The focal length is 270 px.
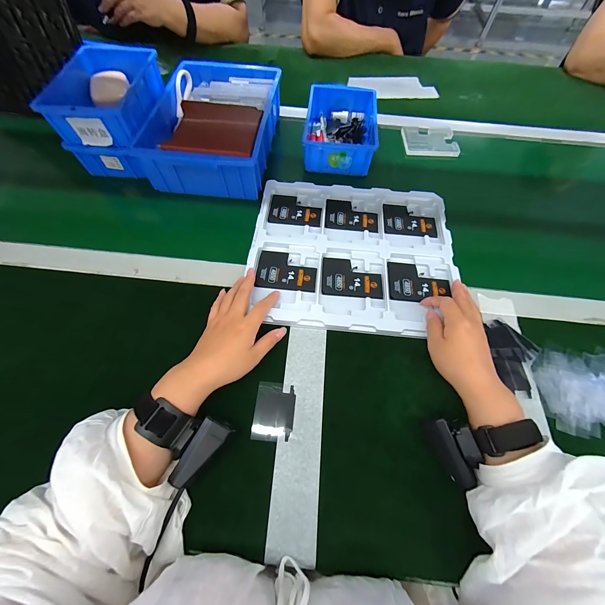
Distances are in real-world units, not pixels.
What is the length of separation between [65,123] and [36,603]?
60.7cm

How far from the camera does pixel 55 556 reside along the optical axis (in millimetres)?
212

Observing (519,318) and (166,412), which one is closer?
(166,412)

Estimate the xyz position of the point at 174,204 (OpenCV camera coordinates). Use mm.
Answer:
(-279, -212, 580)

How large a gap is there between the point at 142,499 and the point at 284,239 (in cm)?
36.5

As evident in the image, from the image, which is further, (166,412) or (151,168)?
(151,168)

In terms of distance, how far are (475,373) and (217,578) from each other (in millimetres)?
307

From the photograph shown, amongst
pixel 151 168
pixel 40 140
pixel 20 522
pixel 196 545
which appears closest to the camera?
pixel 20 522

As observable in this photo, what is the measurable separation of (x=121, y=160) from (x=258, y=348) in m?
0.446

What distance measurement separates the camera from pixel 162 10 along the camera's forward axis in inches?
26.89

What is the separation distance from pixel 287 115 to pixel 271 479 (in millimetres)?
725

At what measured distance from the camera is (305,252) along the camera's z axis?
1.414ft

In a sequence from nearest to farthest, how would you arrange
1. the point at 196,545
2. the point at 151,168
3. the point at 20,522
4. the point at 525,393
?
1. the point at 20,522
2. the point at 196,545
3. the point at 525,393
4. the point at 151,168

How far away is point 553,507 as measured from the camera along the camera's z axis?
0.220 metres

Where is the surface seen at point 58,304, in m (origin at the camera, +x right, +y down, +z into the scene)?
(-0.344, 0.002, 0.377)

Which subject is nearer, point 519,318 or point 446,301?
point 446,301

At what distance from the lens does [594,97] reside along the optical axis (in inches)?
27.96

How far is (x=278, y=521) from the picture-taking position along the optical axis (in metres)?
0.281

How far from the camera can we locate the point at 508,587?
0.234 metres

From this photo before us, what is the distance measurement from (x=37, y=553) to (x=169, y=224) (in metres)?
0.544

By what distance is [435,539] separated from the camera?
27.4 cm

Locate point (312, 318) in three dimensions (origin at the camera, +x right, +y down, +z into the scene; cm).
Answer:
(1.4, 2.2, 36.9)

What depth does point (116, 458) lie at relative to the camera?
9.58 inches
